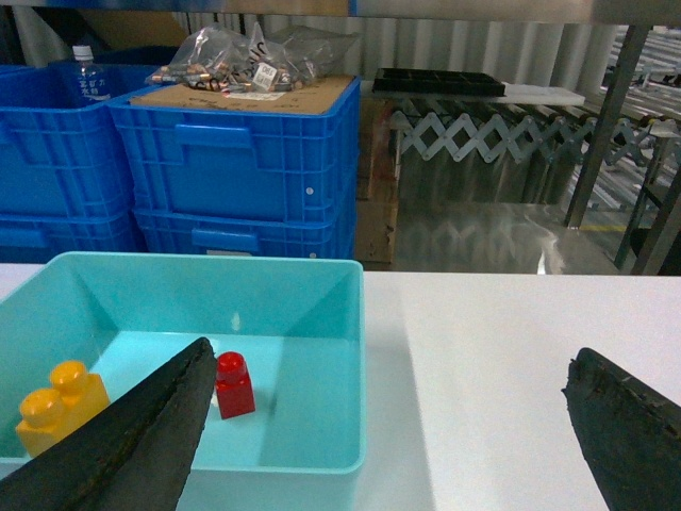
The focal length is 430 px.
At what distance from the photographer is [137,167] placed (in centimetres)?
62.3

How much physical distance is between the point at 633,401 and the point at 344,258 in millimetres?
705

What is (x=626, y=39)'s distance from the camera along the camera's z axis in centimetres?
108.9

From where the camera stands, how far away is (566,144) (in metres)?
1.429

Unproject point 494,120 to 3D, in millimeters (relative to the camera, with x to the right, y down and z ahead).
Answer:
(491, -482, 1406)

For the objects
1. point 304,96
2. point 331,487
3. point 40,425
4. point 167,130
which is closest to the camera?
point 331,487

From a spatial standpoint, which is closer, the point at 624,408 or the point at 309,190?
the point at 624,408

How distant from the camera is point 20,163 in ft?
1.926

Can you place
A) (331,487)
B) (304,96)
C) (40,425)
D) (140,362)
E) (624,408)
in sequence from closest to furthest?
1. (624,408)
2. (331,487)
3. (40,425)
4. (140,362)
5. (304,96)

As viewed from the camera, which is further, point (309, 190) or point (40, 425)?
point (309, 190)

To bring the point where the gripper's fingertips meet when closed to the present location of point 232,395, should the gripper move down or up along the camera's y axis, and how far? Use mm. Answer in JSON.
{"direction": "down", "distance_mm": 91}

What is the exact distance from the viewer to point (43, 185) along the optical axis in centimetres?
60.4

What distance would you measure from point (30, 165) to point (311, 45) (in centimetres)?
52.9

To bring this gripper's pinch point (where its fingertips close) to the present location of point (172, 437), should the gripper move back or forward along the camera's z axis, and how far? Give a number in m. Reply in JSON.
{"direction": "back", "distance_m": 0.021}

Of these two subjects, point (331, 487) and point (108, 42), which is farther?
point (108, 42)

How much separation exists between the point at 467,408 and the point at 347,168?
1.544 ft

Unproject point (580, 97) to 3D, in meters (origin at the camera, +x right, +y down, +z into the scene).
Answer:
(0.851, -0.612, 1.533)

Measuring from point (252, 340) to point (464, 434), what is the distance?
0.242 meters

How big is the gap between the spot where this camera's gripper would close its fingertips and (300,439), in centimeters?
30.4

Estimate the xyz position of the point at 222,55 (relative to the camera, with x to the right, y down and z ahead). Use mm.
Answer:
(-217, -373, 752)

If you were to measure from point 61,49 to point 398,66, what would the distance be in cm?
126.9

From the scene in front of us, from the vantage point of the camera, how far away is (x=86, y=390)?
35.2cm

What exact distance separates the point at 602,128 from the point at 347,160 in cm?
85.0

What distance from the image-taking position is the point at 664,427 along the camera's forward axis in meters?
0.075

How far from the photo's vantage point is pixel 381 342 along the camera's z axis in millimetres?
484

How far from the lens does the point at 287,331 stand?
0.481 meters

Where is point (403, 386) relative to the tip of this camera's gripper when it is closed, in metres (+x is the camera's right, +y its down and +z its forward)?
(0.050, 0.100, 0.330)
